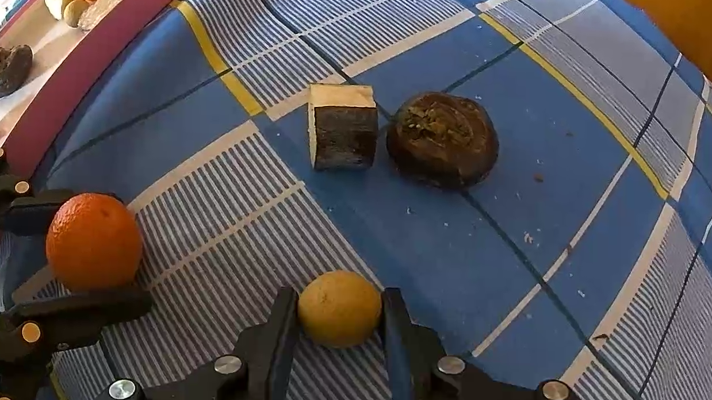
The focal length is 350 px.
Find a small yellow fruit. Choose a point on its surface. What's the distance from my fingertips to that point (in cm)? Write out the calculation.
Where the fingertips would meet: at (341, 301), depth ~ 12.9 cm
Small yellow fruit: at (340, 306), depth ~ 10.3 cm
Ahead = object depth - fingertip depth = 10.3 - 12.9 = -2.6 cm
Right of the fingertips ~ 0.0 cm
Down from the fingertips ~ -0.6 cm
Distance = sqrt(ahead**2 + right**2 + down**2) = sqrt((-2.6)**2 + 0.0**2 + (-0.6)**2) = 2.7 cm
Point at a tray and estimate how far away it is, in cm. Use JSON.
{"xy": [81, 57], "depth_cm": 14.9}
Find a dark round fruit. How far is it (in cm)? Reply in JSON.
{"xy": [443, 141], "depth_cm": 12.7}
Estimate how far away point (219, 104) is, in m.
0.159
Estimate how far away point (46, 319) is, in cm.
8.1
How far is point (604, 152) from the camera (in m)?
0.150
